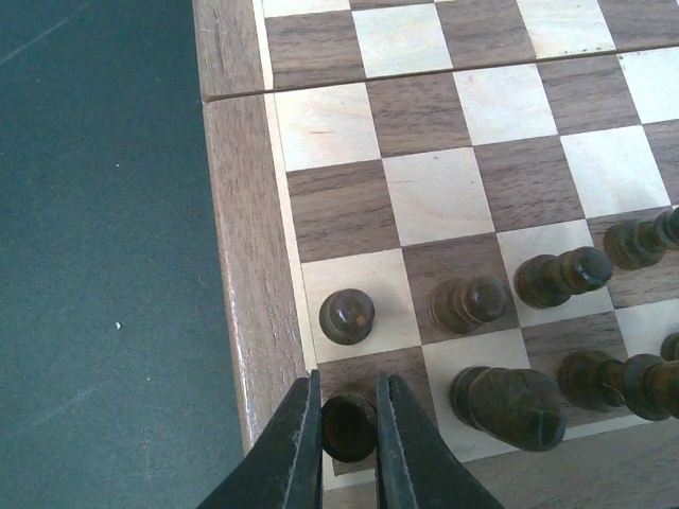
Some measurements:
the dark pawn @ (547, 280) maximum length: 28 mm
